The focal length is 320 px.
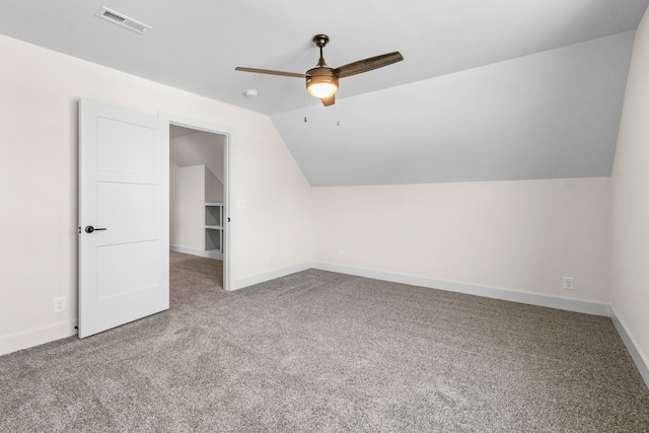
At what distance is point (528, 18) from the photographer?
2182mm

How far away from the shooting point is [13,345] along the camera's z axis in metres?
2.54

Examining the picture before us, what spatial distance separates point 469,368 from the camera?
2.31 meters

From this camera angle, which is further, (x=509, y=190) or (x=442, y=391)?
(x=509, y=190)

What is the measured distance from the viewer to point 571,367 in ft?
7.57

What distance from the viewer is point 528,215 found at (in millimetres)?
3746

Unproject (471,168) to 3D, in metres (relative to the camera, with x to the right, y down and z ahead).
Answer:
(1.81, -0.59, 3.96)

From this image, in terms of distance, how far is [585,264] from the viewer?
11.3 ft

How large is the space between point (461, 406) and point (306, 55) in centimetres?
282

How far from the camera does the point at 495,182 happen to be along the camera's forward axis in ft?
13.0

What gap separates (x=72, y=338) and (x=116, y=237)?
0.92 m

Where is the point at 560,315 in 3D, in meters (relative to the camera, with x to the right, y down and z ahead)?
(2.46, 1.04, 3.35)

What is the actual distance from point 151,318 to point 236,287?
121cm

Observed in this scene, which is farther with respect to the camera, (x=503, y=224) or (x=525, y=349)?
(x=503, y=224)

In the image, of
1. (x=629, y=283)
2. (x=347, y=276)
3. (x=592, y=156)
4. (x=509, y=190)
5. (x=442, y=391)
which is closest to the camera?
(x=442, y=391)

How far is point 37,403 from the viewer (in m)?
1.90

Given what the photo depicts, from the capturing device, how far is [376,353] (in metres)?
2.55

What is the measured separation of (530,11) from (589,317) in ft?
9.78

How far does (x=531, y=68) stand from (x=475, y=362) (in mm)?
2493

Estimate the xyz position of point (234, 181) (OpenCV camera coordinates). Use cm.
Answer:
(-118, -47, 422)

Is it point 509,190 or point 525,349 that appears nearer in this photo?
point 525,349

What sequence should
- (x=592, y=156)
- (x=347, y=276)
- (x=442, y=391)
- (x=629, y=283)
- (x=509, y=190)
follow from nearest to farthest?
(x=442, y=391) → (x=629, y=283) → (x=592, y=156) → (x=509, y=190) → (x=347, y=276)

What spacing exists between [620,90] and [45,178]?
486 centimetres
